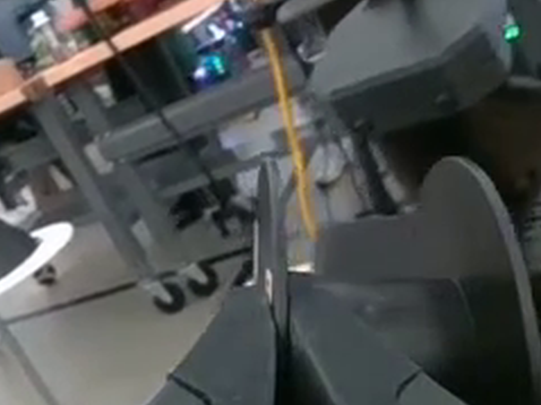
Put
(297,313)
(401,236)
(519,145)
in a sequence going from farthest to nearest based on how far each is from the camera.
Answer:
(519,145) → (401,236) → (297,313)

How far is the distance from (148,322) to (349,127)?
265.1 cm

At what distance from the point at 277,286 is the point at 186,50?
8.332 ft

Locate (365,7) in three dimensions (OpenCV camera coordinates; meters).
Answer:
(0.032, -0.067, 0.253)

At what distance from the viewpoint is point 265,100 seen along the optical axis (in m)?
2.35

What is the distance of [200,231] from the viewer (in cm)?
318.6

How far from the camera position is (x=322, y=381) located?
7.5 cm

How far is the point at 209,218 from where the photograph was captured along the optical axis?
10.487 feet

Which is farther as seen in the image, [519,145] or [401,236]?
[519,145]

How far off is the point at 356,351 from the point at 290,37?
900mm

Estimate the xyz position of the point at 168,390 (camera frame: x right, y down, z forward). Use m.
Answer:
(-0.010, 0.018, 0.070)

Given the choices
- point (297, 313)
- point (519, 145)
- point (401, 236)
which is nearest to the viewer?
point (297, 313)

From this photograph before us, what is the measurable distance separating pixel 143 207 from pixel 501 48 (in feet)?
8.40

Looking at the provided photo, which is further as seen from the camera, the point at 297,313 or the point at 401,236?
the point at 401,236

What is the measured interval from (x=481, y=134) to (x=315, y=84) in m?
0.05

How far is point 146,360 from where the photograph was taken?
2.50 m

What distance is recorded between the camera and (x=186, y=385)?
0.07 metres

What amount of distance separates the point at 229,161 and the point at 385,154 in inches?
100.62

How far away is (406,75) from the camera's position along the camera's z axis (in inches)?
8.39

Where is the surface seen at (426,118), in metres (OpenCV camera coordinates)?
(0.046, -0.025, 0.221)

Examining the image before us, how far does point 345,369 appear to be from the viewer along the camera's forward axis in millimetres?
76

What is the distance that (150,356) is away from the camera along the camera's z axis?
252.3 cm
